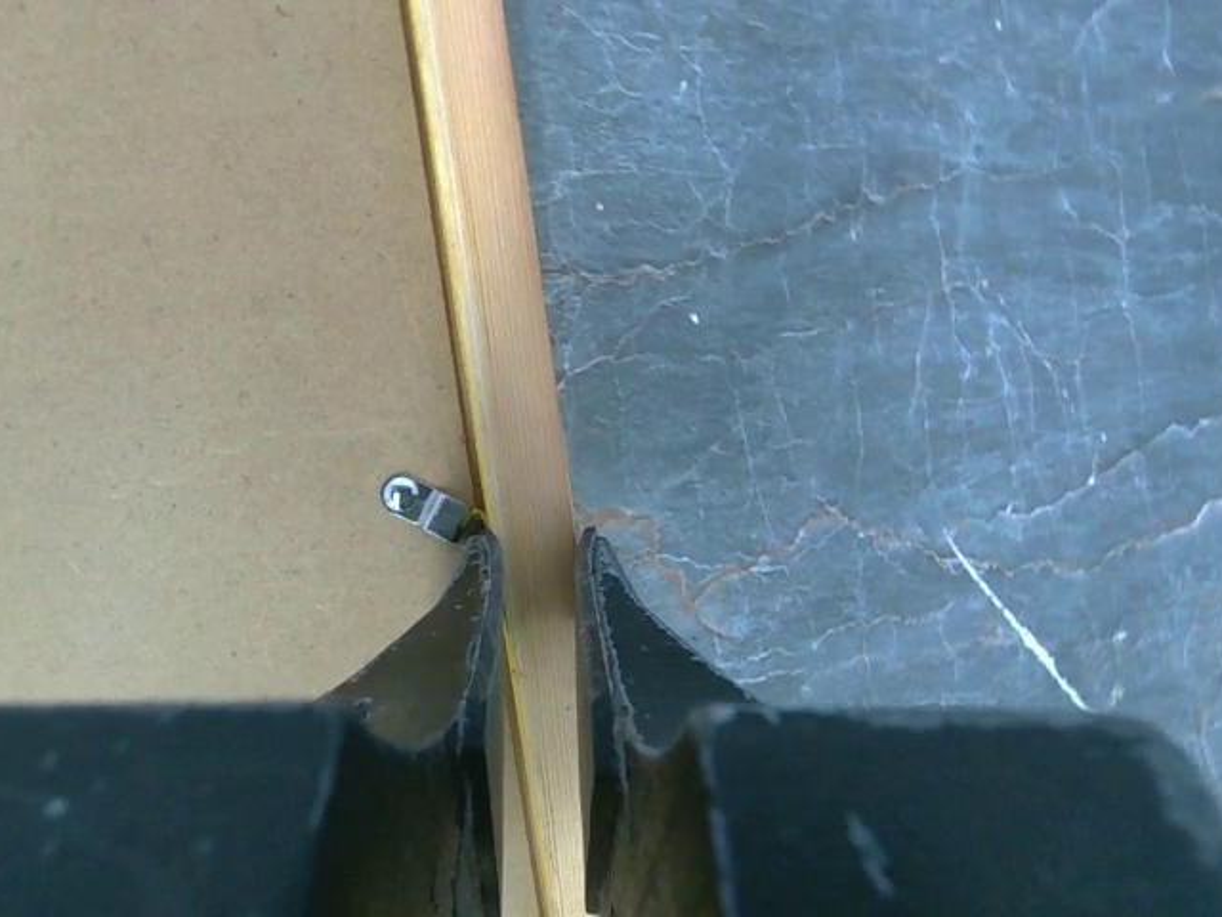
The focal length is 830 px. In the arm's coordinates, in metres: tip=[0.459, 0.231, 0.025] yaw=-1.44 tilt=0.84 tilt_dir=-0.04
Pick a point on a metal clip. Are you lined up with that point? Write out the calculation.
Metal clip: at (413, 501)
Spot straight below the gripper: (544, 554)
Offset right in the image ≈ -0.023 m
Offset up in the image ≈ 0.009 m
Image right, in the arm's axes = (cos(yaw), sin(yaw)) = (cos(-1.44), sin(-1.44)) = (0.130, -0.991)
Image up, in the arm's axes = (-sin(yaw), cos(yaw)) = (0.991, 0.130)
Move = offset right × image right + offset up × image up = -0.023 × (0.130, -0.991) + 0.009 × (0.991, 0.130) = (0.006, 0.024) m
Target = tip + move = (0.459, 0.231) + (0.006, 0.024) = (0.465, 0.255) m
Distance to move = √(0.006² + 0.024²) = 0.025 m
Lined up (within 0.02 m)? 0.025 ≥ 0.02, so no
